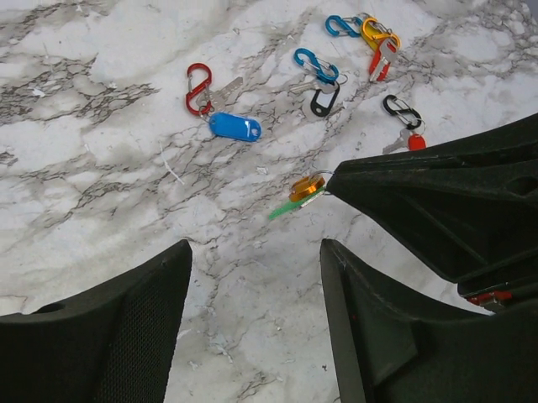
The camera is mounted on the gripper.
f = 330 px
width (the blue-tagged key) - 2.2 cm
physical length of the blue-tagged key - 4.9 cm
the blue-tagged key range from camera - 29.9 cm
3D distance between the blue-tagged key at x=224, y=125 and the red clip at x=204, y=84 - 4.1 cm
